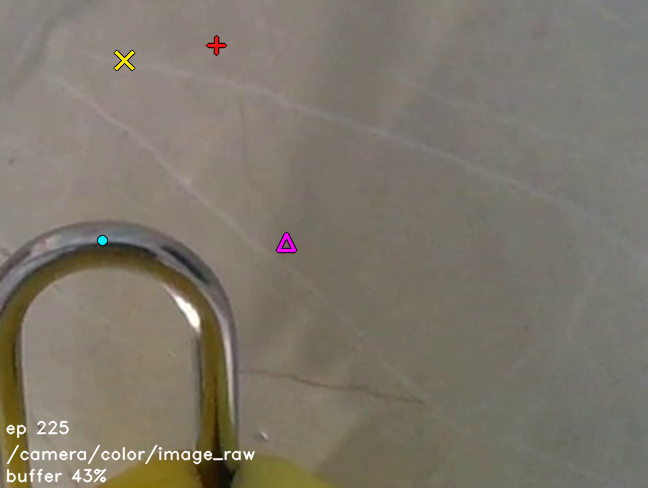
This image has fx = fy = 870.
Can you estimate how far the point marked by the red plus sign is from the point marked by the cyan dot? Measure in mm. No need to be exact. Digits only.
24
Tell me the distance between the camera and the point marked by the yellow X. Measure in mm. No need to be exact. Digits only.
86
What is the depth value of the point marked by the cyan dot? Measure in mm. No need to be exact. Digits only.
90
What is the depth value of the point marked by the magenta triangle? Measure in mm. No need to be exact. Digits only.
92
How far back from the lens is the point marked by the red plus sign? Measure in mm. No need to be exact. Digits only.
86
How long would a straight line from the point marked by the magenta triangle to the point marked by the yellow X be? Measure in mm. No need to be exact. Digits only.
26
